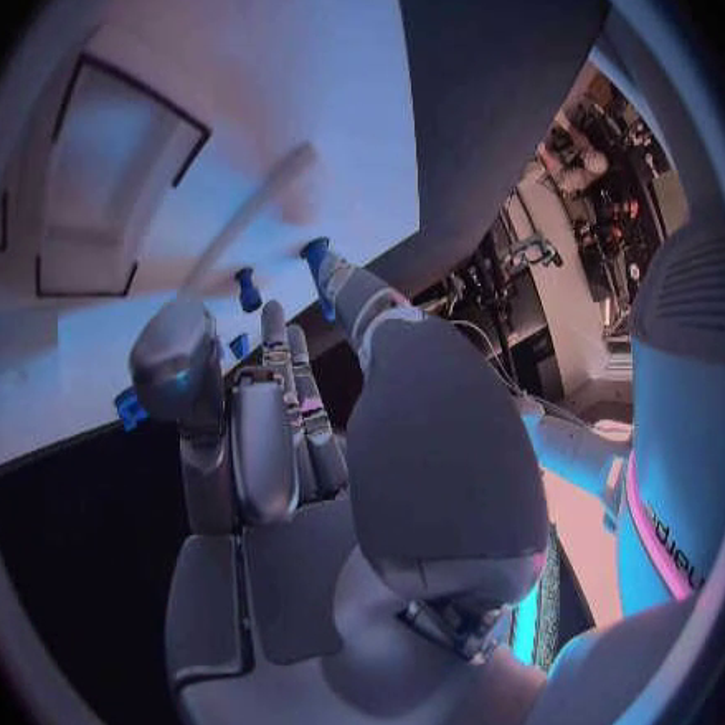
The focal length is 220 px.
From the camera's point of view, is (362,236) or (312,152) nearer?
(312,152)

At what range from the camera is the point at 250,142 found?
2.48 inches

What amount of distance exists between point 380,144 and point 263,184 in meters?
0.06

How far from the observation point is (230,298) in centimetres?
14.3

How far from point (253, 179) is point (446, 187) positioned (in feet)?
0.56

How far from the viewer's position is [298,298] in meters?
0.22

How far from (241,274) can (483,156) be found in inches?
8.12

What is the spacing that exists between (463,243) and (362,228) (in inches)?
11.66

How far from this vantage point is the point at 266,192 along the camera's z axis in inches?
3.47

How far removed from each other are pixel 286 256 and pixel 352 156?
0.236 ft

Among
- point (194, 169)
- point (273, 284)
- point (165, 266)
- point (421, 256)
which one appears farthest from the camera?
point (421, 256)

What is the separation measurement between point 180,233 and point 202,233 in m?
0.01

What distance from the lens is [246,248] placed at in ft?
0.36

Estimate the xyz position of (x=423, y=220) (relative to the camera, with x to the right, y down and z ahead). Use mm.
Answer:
(66, -121, 215)

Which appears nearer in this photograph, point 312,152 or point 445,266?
point 312,152

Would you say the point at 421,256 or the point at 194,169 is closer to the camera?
the point at 194,169

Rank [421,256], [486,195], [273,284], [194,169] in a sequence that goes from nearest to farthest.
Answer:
[194,169]
[273,284]
[486,195]
[421,256]

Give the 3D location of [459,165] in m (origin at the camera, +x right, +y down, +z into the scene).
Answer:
(0.082, -0.131, 0.149)

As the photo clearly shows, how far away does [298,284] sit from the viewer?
0.19m

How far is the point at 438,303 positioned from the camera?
56.58 inches

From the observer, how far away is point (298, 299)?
22.4 centimetres

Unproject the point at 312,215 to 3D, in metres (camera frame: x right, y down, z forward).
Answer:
(-0.030, -0.072, 0.122)

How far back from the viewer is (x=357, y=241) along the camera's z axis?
0.18 m
